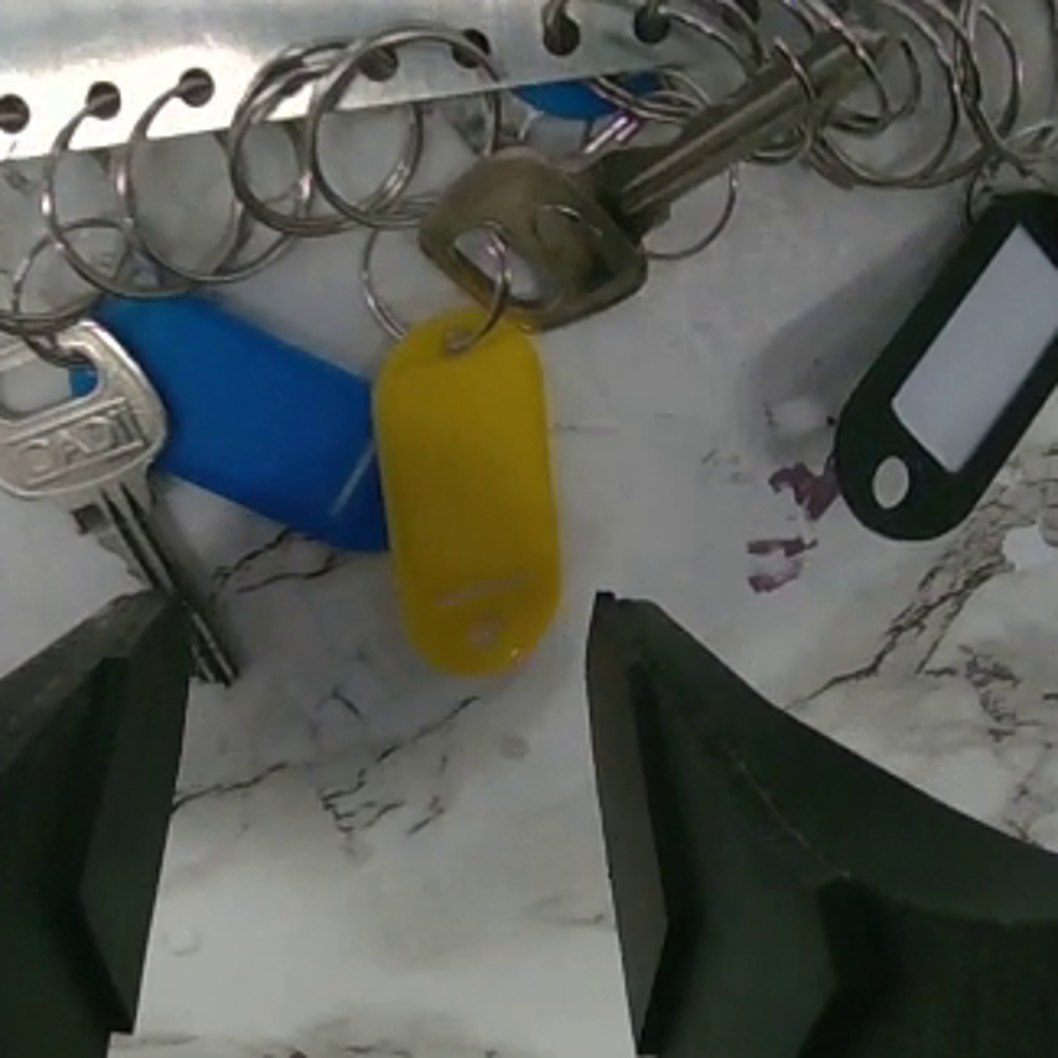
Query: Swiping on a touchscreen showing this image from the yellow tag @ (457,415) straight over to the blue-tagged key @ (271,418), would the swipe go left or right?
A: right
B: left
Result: B: left
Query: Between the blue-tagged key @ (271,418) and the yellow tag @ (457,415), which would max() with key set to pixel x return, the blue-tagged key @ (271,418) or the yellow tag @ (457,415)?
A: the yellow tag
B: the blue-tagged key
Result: A: the yellow tag
